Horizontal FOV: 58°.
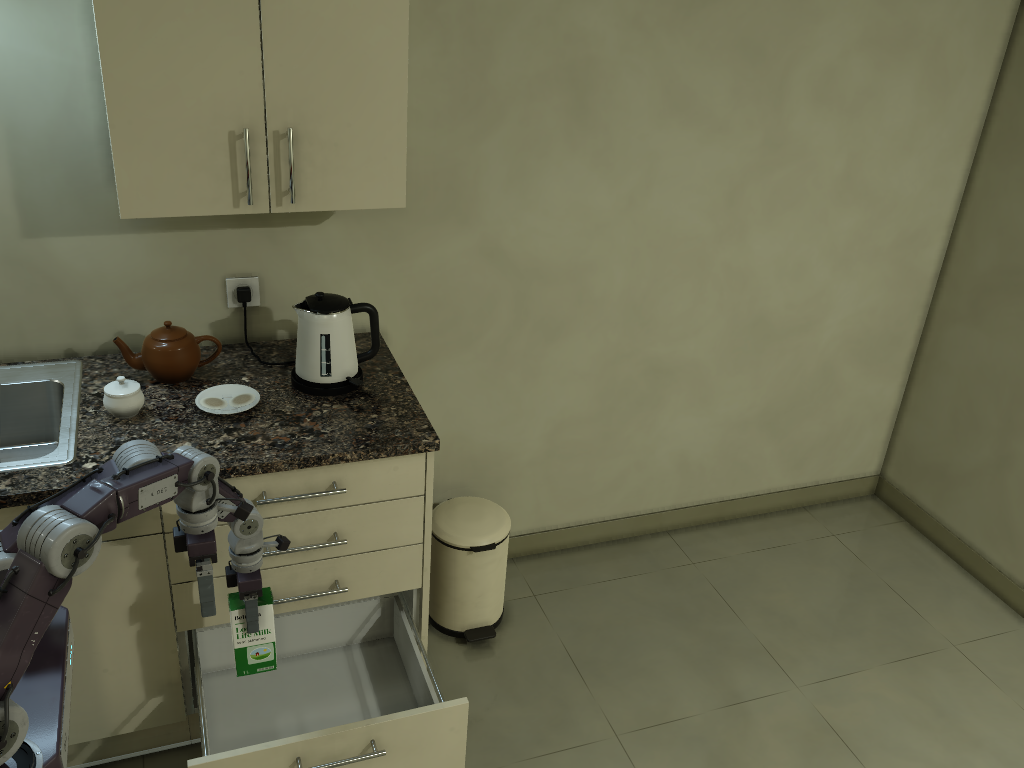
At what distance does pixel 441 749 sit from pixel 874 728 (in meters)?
1.33

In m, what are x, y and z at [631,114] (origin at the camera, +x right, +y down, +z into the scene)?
(0.339, -0.765, 2.649)

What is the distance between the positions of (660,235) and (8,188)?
69.82 inches

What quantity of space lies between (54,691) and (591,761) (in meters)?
1.45

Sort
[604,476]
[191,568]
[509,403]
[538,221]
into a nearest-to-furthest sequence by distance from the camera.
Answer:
[191,568], [538,221], [509,403], [604,476]

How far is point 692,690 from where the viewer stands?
2.76 m

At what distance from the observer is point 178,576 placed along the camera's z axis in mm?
2143

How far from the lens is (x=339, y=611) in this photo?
250.5cm

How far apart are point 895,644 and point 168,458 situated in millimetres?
2422

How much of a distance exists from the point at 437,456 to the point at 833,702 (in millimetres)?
1398

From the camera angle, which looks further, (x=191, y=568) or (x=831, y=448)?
(x=831, y=448)

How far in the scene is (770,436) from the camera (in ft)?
11.28

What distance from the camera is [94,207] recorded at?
7.432 ft

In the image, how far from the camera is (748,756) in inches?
100.72

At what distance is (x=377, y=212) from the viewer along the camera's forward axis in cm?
252.0

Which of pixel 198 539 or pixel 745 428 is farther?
pixel 745 428

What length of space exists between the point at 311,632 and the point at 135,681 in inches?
17.92

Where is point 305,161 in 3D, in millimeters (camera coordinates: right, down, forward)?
(-467, -504, 2111)

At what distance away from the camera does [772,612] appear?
10.157 ft

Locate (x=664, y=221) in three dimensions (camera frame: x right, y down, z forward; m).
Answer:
(0.466, -0.497, 2.851)

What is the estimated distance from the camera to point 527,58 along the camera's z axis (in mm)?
2470

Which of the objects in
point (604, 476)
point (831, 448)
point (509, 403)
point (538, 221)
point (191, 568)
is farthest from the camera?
point (831, 448)

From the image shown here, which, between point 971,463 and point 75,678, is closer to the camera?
point 75,678
